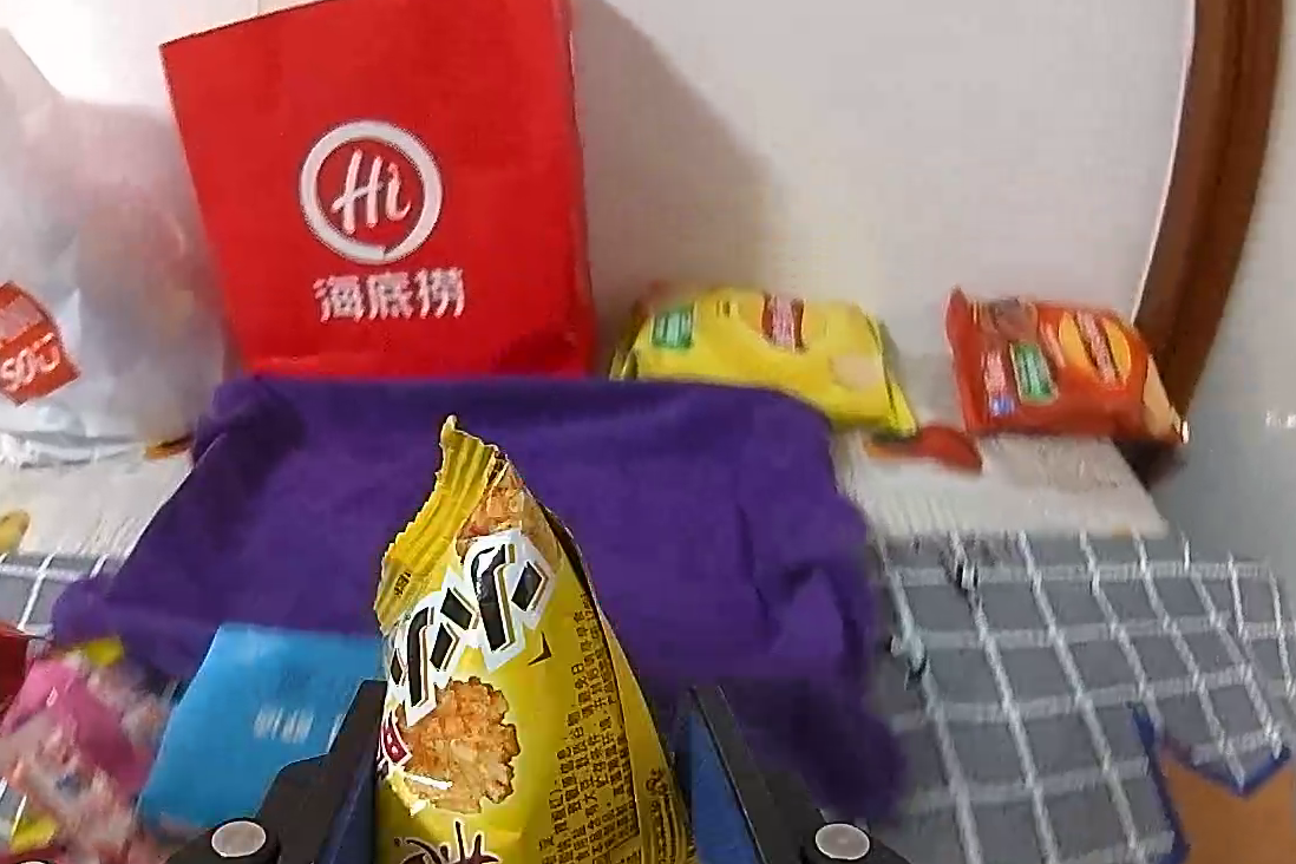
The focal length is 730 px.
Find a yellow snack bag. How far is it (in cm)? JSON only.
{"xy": [536, 856], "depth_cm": 8.9}
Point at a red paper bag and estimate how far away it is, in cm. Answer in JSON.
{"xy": [379, 146], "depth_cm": 35.3}
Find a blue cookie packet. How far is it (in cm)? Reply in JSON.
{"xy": [267, 701], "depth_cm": 23.3}
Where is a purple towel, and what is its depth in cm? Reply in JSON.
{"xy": [706, 515], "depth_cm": 36.7}
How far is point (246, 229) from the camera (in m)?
0.39
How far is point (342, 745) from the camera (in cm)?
9.6
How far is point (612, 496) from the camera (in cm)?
38.6
